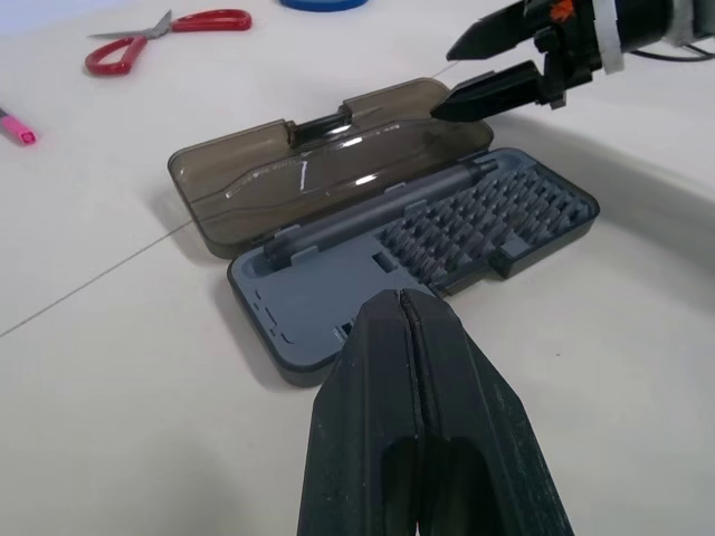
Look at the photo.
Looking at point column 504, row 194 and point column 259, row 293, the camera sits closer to point column 259, row 293.
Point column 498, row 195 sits 26.2 centimetres from the camera.
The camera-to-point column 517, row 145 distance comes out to 32.6 centimetres.
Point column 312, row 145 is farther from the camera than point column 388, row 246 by 5.7 centimetres.
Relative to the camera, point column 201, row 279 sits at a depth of 25.2 centimetres.
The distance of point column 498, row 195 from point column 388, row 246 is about 7.6 centimetres.
